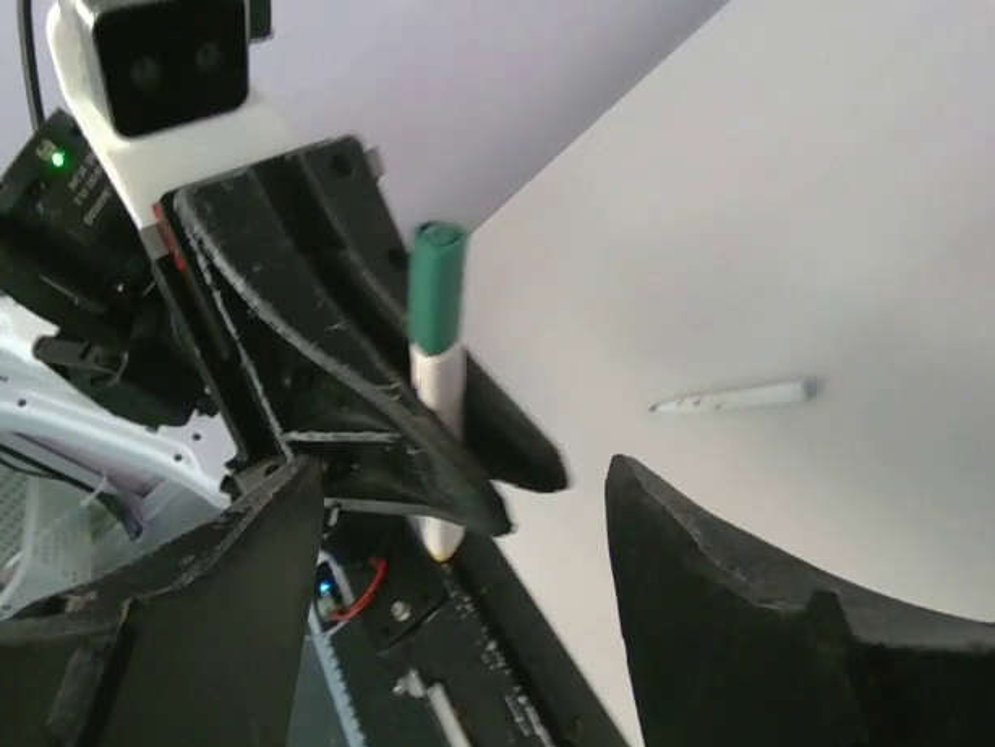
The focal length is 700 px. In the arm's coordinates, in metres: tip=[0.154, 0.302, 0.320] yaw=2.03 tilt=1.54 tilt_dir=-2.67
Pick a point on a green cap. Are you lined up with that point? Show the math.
Green cap: pixel (439, 239)
Spot straight below the gripper: (796, 723)
Error right in the picture ~ 0.013 m, ignoring height (the point only appears left of the landing spot because of the viewpoint)
Error up in the picture ~ 0.037 m
Picture right, in the arm's axes = (cos(yaw), sin(yaw)) = (cos(2.03), sin(2.03)) = (-0.443, 0.896)
Picture up, in the arm's axes = (-sin(yaw), cos(yaw)) = (-0.896, -0.443)
Move = error right * picture right + error up * picture up = 0.013 * (-0.443, 0.896) + 0.037 * (-0.896, -0.443) = (-0.039, -0.005) m
Target = tip + move = (0.154, 0.302) + (-0.039, -0.005) = (0.115, 0.297) m
Length of the move = sqrt((-0.039)**2 + (-0.005)**2) = 0.039 m
Lined up (within 0.02 m)? 0.039 >= 0.02, so no
